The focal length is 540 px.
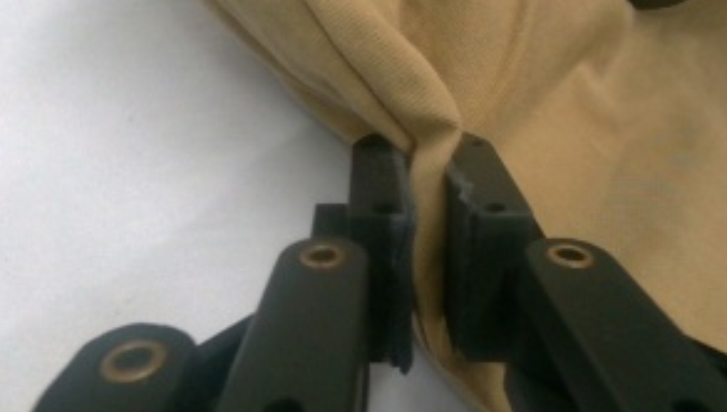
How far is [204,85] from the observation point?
0.134 meters

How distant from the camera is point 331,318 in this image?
64 millimetres

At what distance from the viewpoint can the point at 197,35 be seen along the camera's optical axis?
0.456 ft

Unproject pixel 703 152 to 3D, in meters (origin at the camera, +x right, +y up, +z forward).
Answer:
(0.097, 0.015, 0.150)

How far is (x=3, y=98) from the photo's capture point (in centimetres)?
12.3

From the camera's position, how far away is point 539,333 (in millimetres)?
69

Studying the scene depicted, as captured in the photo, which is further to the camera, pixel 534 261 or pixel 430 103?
pixel 430 103

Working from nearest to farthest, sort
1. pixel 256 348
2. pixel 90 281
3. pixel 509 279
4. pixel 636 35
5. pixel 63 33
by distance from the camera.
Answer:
pixel 256 348 → pixel 509 279 → pixel 90 281 → pixel 63 33 → pixel 636 35

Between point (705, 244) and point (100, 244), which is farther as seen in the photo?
point (705, 244)

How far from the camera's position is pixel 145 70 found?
0.133m

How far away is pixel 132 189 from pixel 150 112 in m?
0.020

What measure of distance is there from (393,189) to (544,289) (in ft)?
0.101

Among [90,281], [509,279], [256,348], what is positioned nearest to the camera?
[256,348]

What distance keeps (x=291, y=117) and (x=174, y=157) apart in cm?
2.9

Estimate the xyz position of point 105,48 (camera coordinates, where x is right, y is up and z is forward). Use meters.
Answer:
(-0.062, 0.038, 0.133)

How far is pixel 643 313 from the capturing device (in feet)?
0.202

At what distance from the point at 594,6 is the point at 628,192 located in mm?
48

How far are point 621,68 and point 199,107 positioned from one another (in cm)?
11.3

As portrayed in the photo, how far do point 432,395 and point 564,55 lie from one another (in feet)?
0.283

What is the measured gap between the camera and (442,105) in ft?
0.320

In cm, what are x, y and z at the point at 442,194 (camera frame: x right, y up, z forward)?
(1.4, 0.2, 9.4)

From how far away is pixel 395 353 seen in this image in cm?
9.2
